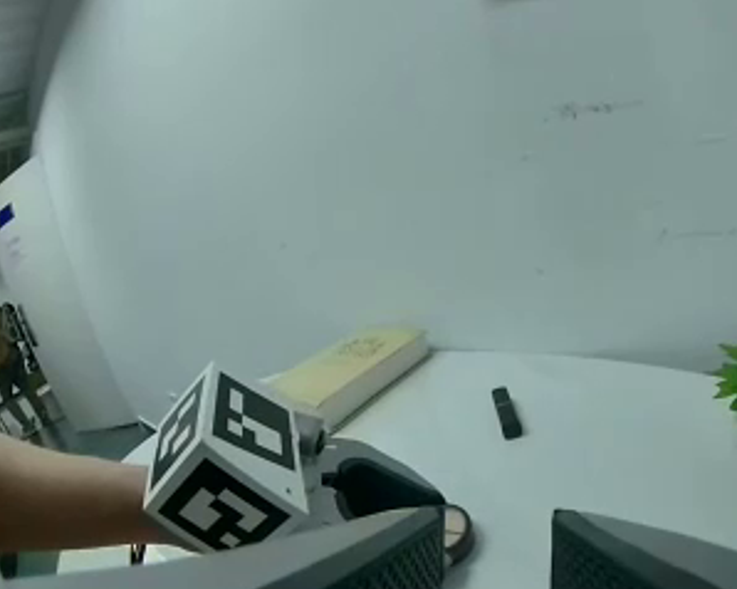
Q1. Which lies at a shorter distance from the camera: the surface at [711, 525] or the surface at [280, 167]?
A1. The nearer one is the surface at [711, 525].

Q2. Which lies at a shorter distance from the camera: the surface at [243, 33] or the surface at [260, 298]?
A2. The nearer one is the surface at [243, 33].

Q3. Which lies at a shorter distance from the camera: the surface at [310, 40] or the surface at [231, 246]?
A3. The nearer one is the surface at [310, 40].

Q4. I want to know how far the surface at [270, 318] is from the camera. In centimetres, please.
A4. About 88.7 cm.

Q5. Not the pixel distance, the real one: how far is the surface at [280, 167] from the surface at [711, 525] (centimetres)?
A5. About 77.6 cm.

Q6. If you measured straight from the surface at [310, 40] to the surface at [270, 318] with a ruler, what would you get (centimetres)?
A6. Straight line: 56.2 cm.

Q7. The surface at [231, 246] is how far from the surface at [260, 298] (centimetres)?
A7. About 13.8 cm, straight-line.

